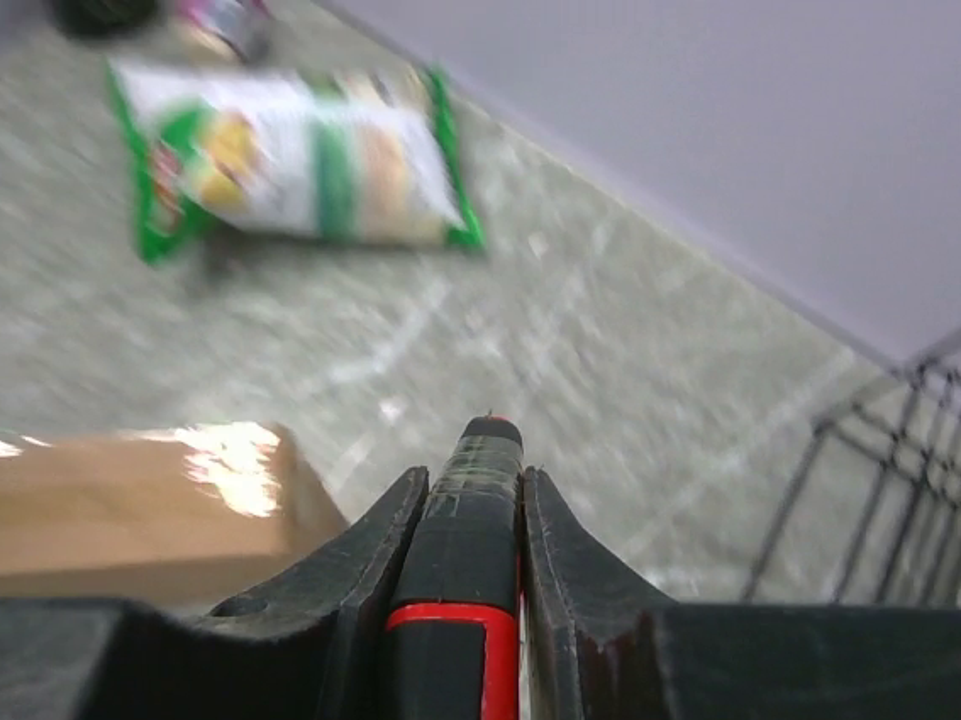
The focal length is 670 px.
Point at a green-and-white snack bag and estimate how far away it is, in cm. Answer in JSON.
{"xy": [338, 156], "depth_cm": 49.2}
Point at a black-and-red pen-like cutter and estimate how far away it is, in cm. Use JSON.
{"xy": [449, 651], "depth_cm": 8.9}
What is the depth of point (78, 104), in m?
0.592
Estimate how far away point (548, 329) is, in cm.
55.5
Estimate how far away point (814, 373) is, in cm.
56.4
